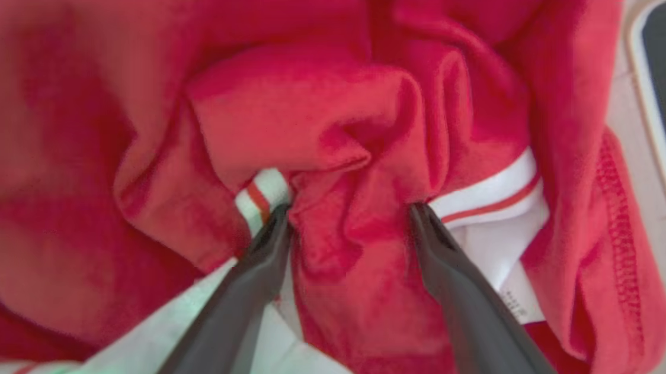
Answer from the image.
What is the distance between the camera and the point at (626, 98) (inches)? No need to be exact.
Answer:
Approximately 4 in.
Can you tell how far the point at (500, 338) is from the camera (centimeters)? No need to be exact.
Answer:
Close to 6 cm.
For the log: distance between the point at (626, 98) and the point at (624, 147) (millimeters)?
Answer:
Close to 18 mm.
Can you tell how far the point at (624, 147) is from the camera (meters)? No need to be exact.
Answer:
0.10 m from the camera.
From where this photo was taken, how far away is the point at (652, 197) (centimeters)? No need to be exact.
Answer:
Maybe 10 cm.
